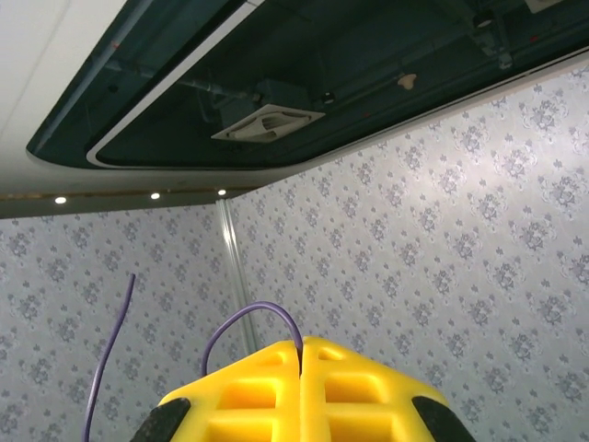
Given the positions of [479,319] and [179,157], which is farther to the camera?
[179,157]

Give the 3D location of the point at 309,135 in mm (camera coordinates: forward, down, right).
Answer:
(4301, -1023, 166)

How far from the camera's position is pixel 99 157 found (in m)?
3.538

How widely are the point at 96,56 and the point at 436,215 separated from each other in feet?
8.118

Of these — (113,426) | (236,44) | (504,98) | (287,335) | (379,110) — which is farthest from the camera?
(379,110)

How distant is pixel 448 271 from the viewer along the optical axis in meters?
0.718

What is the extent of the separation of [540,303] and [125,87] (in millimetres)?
3087

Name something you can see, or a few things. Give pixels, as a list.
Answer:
- purple cable [253,307]

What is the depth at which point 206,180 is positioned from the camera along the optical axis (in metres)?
4.711

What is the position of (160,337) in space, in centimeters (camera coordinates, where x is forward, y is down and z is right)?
(90.6, 29.4, -34.2)

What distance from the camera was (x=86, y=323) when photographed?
792 mm

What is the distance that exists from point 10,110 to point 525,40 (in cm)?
415.9

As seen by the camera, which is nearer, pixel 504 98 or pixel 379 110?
pixel 504 98

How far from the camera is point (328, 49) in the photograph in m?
3.110

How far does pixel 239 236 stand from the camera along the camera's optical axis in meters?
1.106

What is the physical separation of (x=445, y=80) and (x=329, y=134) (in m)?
1.371

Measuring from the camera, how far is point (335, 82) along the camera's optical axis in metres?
3.550

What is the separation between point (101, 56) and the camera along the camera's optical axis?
231.4cm
